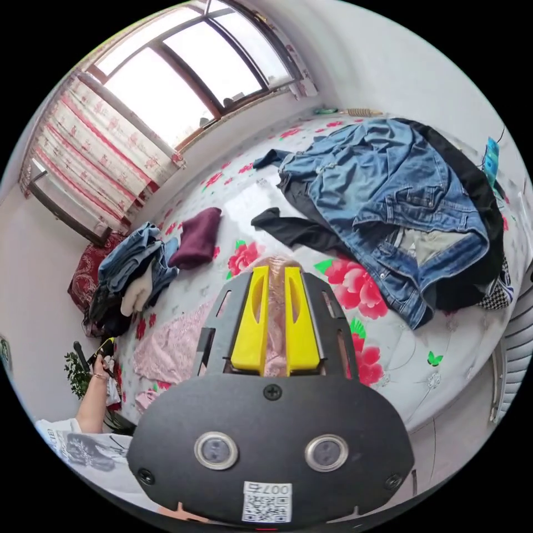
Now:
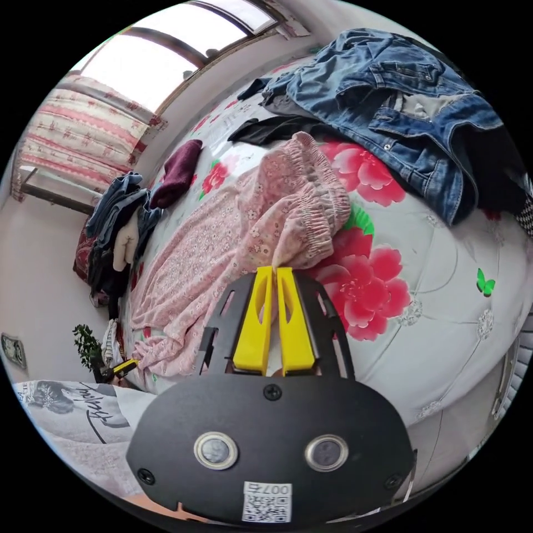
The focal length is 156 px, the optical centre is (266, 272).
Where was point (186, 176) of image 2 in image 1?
[209, 248]
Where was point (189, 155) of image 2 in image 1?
[211, 225]
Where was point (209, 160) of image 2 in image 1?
[232, 237]
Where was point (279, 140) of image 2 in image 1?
[301, 244]
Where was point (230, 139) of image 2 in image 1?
[253, 223]
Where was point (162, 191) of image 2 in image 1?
[185, 257]
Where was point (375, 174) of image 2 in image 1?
[370, 295]
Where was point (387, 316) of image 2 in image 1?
[370, 383]
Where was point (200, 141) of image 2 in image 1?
[219, 210]
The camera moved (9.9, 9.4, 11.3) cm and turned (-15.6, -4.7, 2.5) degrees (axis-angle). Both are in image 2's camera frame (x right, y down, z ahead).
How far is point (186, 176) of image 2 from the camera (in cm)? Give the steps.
Match in image 1: (209, 248)
Lens distortion: too large to triangulate
Estimated depth: about 45.1 cm
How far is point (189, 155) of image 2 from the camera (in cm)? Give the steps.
Match in image 1: (211, 225)
Lens distortion: too large to triangulate
Estimated depth: about 46.5 cm
